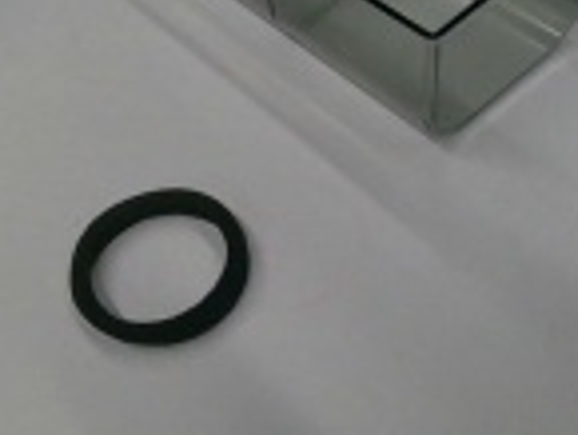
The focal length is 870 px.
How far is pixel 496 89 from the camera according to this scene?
0.244 m

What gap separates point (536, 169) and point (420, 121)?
0.032m

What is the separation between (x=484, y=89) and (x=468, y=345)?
7.0 centimetres

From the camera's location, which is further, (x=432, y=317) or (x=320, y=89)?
(x=320, y=89)

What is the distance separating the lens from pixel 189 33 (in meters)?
0.277

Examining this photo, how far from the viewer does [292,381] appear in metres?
0.209

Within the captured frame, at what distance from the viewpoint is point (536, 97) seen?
0.247 m

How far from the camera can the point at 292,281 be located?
0.224 metres

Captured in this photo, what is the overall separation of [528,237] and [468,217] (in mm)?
15

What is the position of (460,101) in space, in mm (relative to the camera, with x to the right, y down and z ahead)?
(43, -30, 232)

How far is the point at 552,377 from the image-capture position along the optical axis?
0.667ft

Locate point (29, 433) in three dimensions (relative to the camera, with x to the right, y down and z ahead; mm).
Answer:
(-65, 54, 208)

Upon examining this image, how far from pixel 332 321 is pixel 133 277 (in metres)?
0.055

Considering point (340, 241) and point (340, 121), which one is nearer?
point (340, 241)

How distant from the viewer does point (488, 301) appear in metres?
0.215

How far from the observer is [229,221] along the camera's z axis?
230 mm
